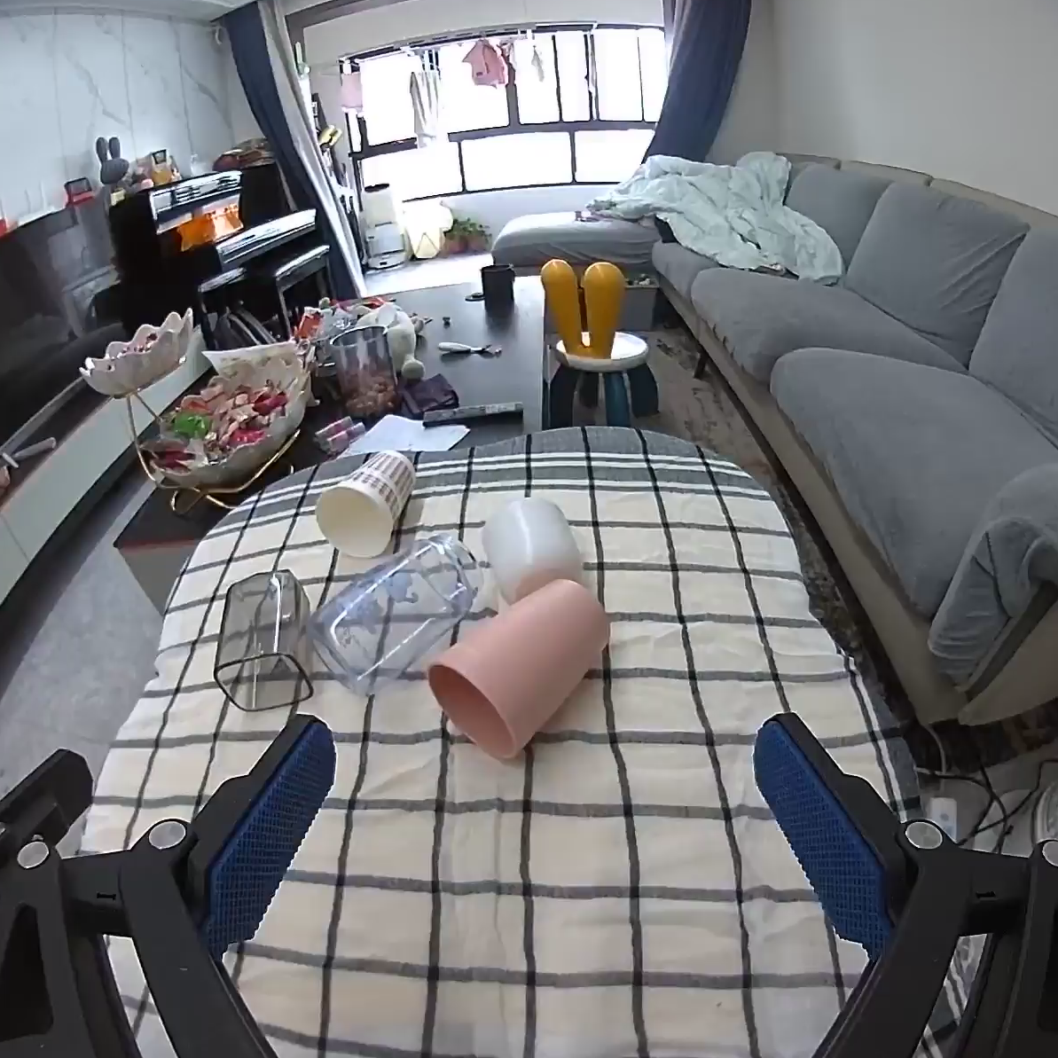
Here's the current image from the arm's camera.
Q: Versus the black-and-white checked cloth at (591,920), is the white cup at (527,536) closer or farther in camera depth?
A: farther
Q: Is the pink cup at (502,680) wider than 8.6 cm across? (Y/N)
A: N.
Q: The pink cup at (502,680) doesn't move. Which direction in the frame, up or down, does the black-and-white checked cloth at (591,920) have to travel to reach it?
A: up
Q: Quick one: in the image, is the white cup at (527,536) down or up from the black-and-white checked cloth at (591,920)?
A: up
